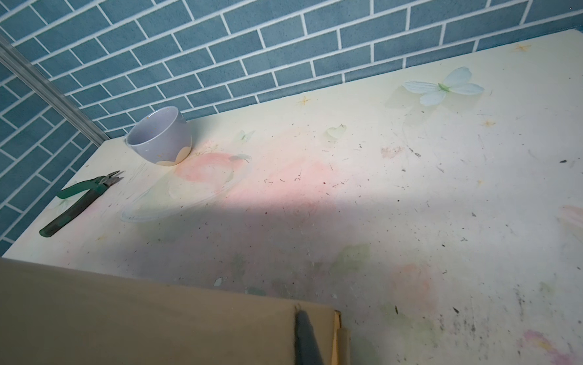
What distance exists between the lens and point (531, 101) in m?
0.317

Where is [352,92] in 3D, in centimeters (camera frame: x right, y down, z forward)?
(12.5, -17.0, 46.1)

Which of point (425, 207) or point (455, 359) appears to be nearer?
point (455, 359)

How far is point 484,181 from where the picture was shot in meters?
0.263

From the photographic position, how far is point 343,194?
308 millimetres

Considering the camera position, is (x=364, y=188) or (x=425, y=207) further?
(x=364, y=188)

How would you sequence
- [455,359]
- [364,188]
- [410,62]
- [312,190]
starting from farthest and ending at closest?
[410,62]
[312,190]
[364,188]
[455,359]

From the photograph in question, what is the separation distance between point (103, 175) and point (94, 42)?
0.291 meters

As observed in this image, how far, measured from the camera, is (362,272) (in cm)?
23.6

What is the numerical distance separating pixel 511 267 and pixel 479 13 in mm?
434

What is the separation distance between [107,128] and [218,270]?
72.1cm

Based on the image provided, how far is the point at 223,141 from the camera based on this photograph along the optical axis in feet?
1.611

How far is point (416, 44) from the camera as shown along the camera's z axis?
0.459 m

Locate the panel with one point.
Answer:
(141, 330)

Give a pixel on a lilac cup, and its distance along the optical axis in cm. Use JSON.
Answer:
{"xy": [160, 139], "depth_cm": 42.3}

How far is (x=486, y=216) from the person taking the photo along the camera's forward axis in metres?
0.236

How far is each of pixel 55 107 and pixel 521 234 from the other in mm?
1034

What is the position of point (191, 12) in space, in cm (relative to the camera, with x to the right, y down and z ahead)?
(-20.2, -32.0, 46.7)

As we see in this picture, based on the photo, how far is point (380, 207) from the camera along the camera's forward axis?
28.0cm
